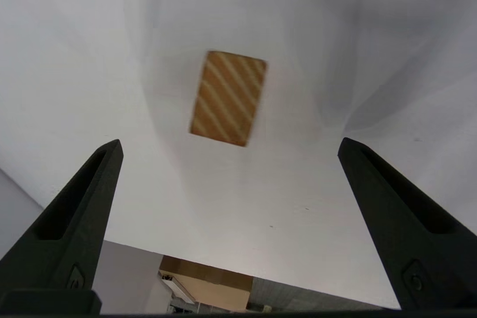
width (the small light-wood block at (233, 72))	25 mm
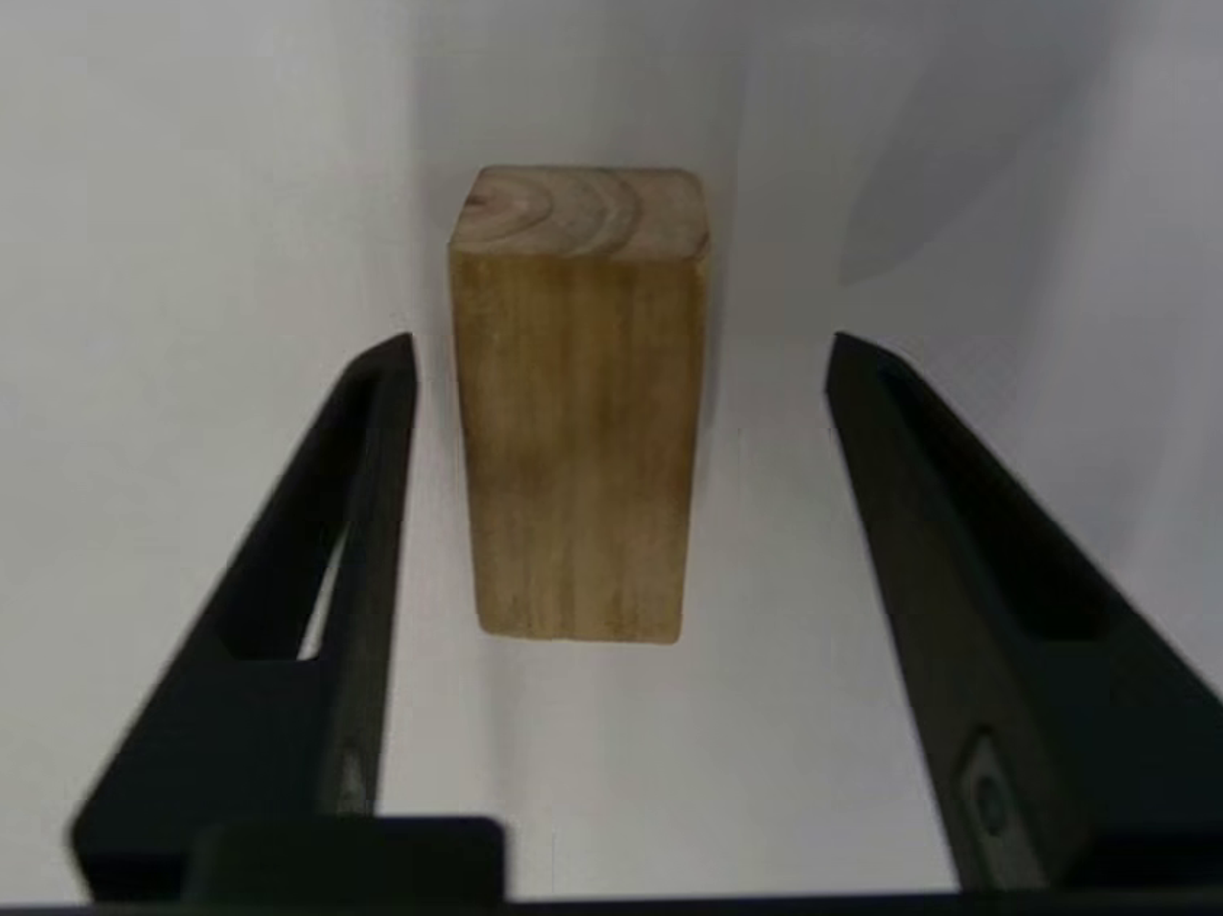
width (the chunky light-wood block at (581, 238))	28 mm
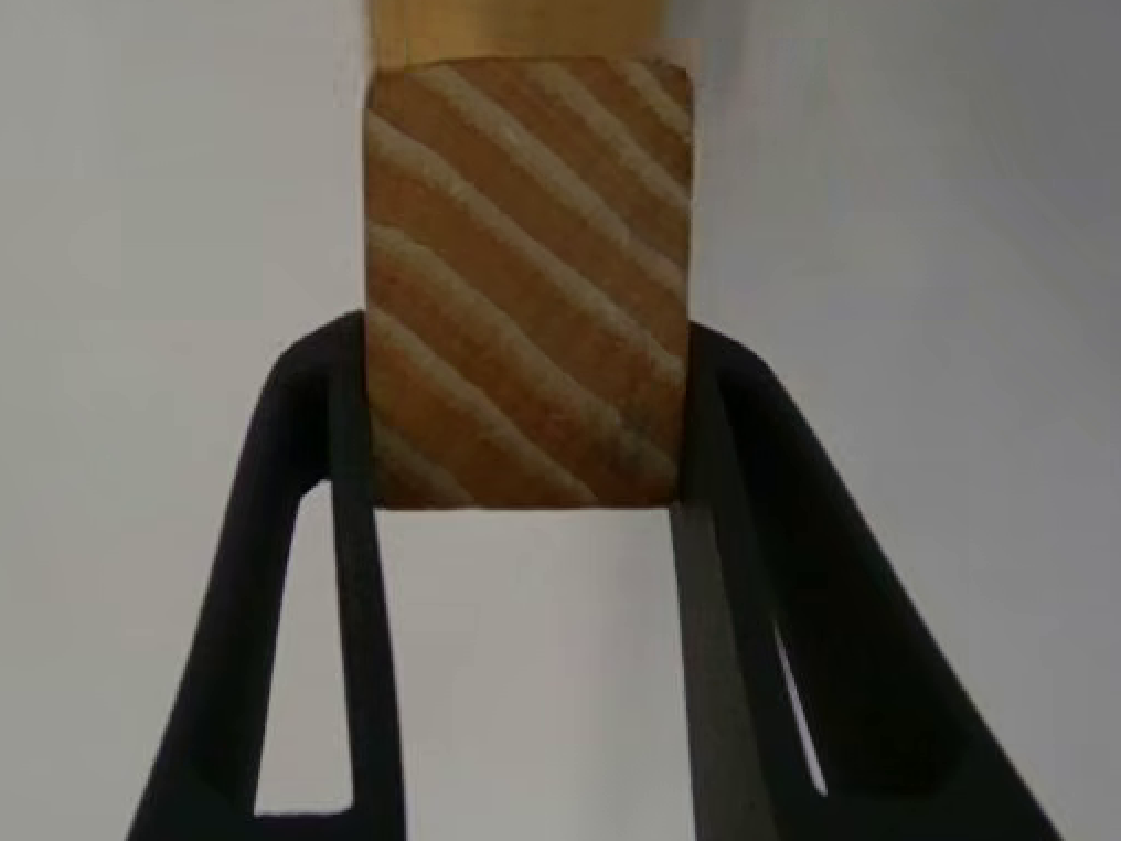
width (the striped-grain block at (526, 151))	24 mm
